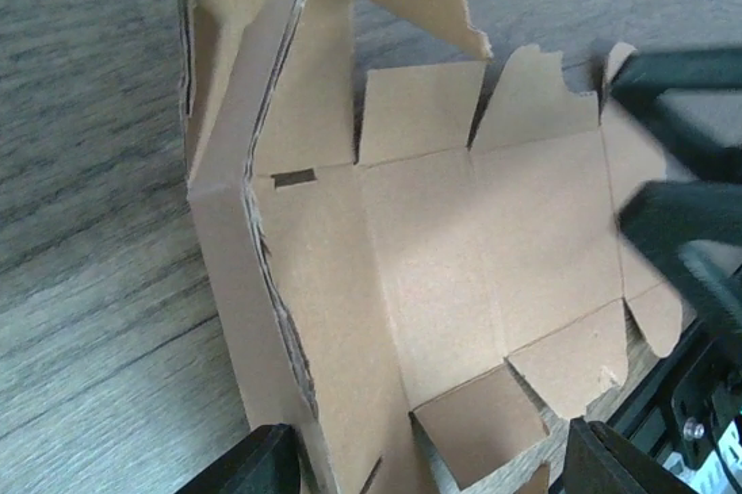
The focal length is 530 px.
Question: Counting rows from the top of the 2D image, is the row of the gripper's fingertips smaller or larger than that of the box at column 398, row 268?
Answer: larger

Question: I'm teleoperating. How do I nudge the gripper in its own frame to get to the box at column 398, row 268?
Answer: 1.3cm left, then 2.5cm down, then 12.8cm forward

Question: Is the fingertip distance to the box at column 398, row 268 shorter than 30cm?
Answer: yes

